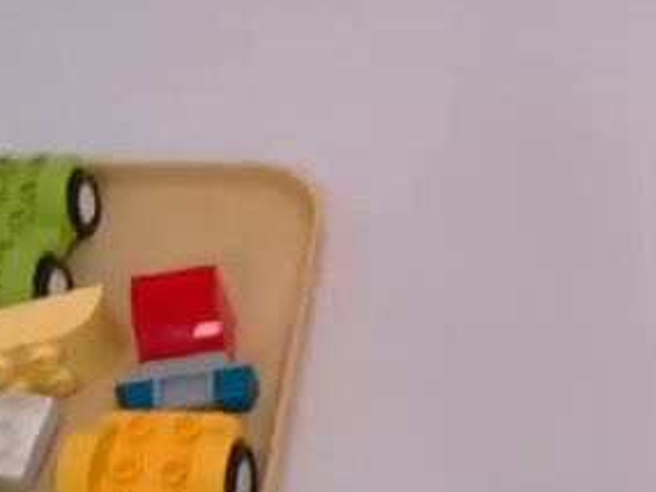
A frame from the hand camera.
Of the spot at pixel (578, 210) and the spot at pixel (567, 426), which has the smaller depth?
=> spot at pixel (567, 426)
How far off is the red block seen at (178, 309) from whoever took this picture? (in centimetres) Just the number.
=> 34.5
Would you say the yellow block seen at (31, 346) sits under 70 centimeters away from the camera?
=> yes
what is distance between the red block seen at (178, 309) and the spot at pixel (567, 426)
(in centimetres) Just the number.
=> 15.0
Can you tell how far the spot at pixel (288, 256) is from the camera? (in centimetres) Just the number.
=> 38.4
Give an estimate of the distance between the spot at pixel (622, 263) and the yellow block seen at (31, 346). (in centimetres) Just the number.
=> 22.8
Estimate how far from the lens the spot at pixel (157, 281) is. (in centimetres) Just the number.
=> 35.0
